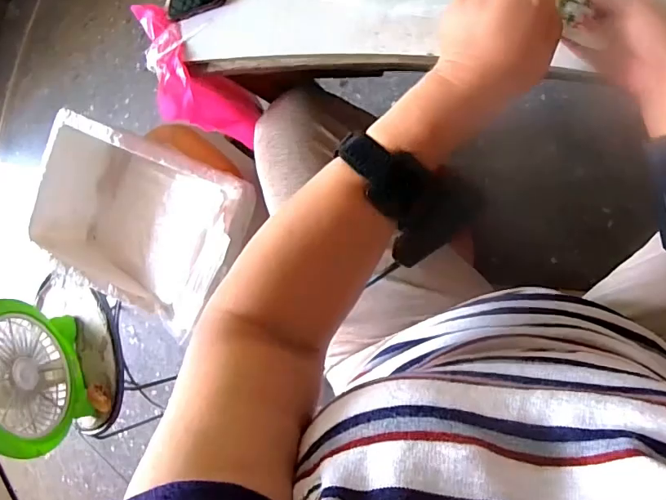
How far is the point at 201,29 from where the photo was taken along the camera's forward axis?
48.0cm

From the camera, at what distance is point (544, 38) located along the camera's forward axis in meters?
0.273

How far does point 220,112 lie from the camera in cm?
51.2

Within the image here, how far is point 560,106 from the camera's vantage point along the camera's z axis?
0.755m

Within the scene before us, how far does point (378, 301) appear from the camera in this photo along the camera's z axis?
458 mm

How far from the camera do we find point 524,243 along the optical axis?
31.07 inches

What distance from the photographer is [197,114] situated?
19.80 inches

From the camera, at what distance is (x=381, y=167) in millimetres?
290

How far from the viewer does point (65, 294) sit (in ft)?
2.678
